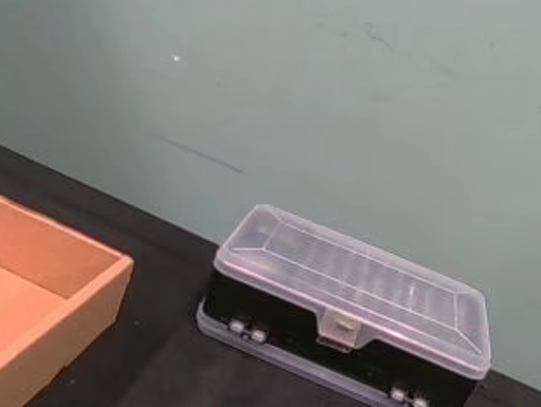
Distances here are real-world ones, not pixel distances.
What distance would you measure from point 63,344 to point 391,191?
0.473m

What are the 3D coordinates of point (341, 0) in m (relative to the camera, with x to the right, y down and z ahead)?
(0.067, -0.193, 0.674)

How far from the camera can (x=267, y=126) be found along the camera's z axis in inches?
28.92

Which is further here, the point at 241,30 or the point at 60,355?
the point at 241,30

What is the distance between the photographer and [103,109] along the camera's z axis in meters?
0.787

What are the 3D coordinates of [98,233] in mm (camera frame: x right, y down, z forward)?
(-111, 19, 441)

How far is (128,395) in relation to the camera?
317 mm

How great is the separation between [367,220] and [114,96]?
1.031 feet

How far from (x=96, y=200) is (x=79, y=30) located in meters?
0.357

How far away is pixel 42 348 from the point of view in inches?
10.94

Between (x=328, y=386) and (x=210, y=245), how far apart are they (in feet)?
0.471

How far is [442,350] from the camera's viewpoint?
36.2cm

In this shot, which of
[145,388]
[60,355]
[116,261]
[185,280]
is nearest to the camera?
[60,355]

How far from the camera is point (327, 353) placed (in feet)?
1.213

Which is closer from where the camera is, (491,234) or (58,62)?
(491,234)

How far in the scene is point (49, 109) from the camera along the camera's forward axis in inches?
31.85

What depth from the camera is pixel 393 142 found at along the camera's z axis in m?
0.699

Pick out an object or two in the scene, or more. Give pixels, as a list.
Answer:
- clear lid (349,318)
